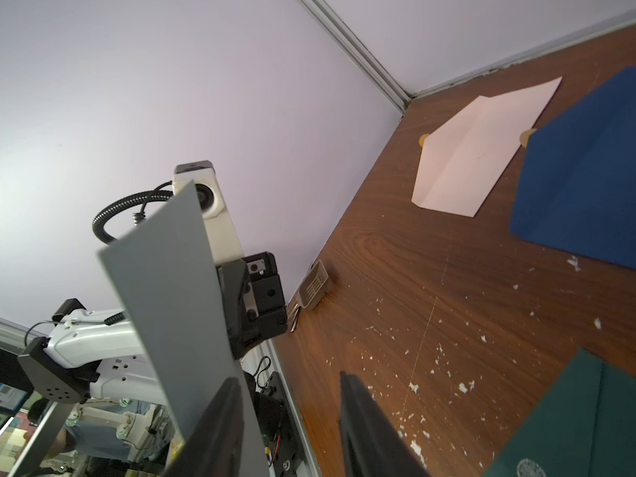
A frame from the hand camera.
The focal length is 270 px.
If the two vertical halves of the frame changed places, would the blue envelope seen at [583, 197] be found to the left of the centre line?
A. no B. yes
B
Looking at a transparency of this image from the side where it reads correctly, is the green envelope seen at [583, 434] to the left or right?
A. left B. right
B
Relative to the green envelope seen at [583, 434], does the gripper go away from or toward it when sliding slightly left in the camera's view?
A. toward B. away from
B
